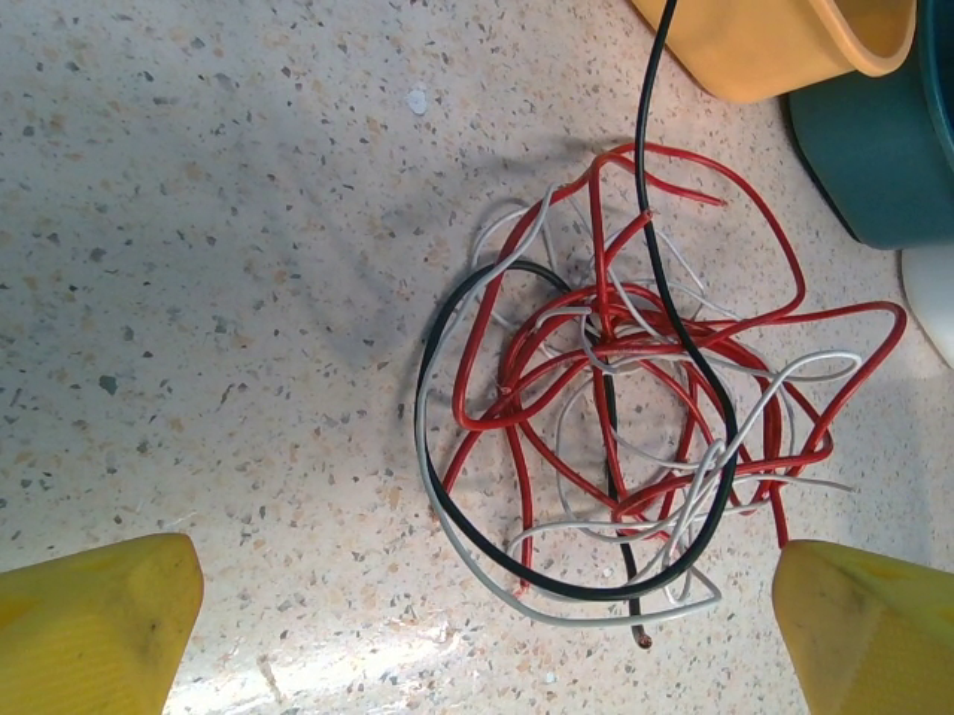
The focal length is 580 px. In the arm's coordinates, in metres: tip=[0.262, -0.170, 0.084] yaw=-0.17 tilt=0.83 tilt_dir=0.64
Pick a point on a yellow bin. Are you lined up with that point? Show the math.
Yellow bin: pixel (750, 51)
Where the gripper would land if lowered vertically: (317, 508)
Offset right in the picture ≈ 0.154 m
Offset up in the picture ≈ 0.166 m
Picture right, in the arm's axes = (cos(yaw), sin(yaw)) = (cos(-0.17), sin(-0.17)) = (0.986, -0.169)
Picture up, in the arm's axes = (-sin(yaw), cos(yaw)) = (0.169, 0.986)
Move = offset right × picture right + offset up × picture up = 0.154 × (0.986, -0.169) + 0.166 × (0.169, 0.986) = (0.180, 0.138) m
Goal = tip + move = (0.262, -0.170) + (0.180, 0.138) = (0.442, -0.032) m
Length of the move = √(0.180² + 0.138²) = 0.227 m
Lined up (within 0.02 m)? 0.227 ≥ 0.02, so no
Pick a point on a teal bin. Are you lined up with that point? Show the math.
Teal bin: pixel (875, 137)
Where the gripper would land if lowered vertically: (317, 508)
Offset right in the picture ≈ 0.246 m
Offset up in the picture ≈ 0.155 m
Picture right, in the arm's axes = (cos(yaw), sin(yaw)) = (cos(-0.17), sin(-0.17)) = (0.986, -0.169)
Picture up, in the arm's axes = (-sin(yaw), cos(yaw)) = (0.169, 0.986)
Move = offset right × picture right + offset up × picture up = 0.246 × (0.986, -0.169) + 0.155 × (0.169, 0.986) = (0.269, 0.111) m
Goal = tip + move = (0.262, -0.170) + (0.269, 0.111) = (0.531, -0.059) m
Length of the move = √(0.269² + 0.111²) = 0.291 m
Lined up (within 0.02 m)? 0.291 ≥ 0.02, so no
